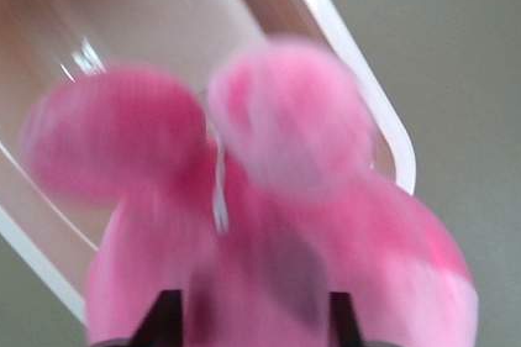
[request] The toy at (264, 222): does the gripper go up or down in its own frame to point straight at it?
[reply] Up.
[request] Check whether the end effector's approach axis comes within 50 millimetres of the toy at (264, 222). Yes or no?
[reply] Yes.
